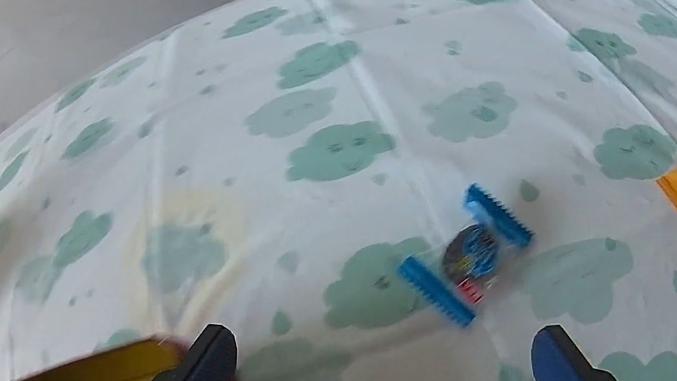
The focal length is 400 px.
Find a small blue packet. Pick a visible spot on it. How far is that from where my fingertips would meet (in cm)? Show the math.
Where the fingertips would meet: pixel (382, 322), depth ≈ 13.1 cm
Small blue packet: pixel (452, 277), depth ≈ 18.1 cm
Forward = object depth − fingertip depth = 18.1 − 13.1 = 5.0 cm
Right of the fingertips ≈ 3.2 cm
Down from the fingertips ≈ -0.8 cm
Distance = √(forward² + right² + down²) = √(5.0² + 3.2² + (-0.8)²) = 6.0 cm
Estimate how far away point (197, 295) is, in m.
0.203
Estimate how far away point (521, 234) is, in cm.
18.8
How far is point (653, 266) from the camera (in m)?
0.176
